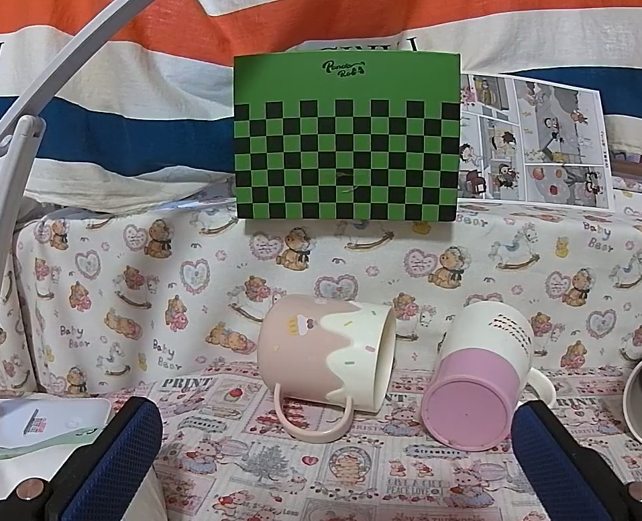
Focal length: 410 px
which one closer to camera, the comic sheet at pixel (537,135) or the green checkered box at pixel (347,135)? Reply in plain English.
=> It looks like the green checkered box is nearer.
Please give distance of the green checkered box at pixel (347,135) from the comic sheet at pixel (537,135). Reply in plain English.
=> Straight line: 253 mm.
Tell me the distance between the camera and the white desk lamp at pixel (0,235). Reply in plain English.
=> 195 mm from the camera.
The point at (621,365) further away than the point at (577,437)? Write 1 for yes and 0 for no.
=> 1
